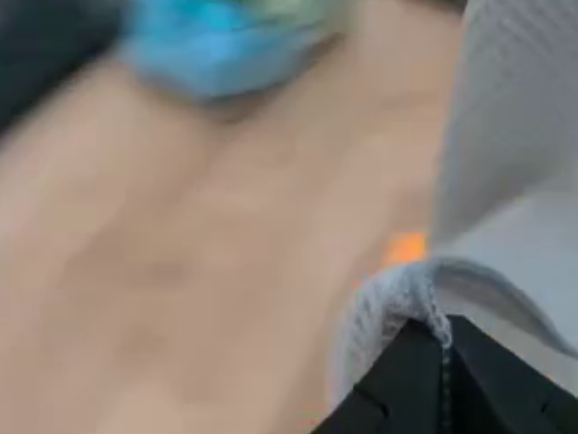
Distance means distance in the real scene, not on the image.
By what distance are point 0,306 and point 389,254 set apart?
0.276 m

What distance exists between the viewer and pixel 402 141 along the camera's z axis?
534mm

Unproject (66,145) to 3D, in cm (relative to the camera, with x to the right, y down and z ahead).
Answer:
(-17.7, -5.7, 50.9)

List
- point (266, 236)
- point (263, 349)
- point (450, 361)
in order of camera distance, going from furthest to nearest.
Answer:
point (266, 236)
point (263, 349)
point (450, 361)

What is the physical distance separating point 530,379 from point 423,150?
1.556 ft

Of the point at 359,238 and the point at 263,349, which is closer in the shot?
the point at 263,349

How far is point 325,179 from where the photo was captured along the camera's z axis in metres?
0.502

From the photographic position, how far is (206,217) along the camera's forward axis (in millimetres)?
473

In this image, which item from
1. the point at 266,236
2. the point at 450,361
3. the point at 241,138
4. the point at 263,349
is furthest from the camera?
the point at 241,138

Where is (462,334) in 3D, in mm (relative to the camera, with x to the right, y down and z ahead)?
(29, 19, 91)

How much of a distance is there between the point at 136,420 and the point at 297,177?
0.752ft

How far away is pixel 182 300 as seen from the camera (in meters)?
0.427

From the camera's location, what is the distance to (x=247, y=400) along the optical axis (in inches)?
15.12

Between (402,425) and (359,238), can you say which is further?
(359,238)

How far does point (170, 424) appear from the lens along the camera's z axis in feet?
1.230

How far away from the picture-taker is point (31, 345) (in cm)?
40.4

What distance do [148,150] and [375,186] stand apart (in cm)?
19.2

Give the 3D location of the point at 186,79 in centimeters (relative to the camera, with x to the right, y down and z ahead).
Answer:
(-8.5, -11.7, 52.2)

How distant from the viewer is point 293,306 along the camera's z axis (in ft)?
1.403

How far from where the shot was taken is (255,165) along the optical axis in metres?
0.508

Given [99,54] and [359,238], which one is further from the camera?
[99,54]

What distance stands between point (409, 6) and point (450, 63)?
0.101 meters

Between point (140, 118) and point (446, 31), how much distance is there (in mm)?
346
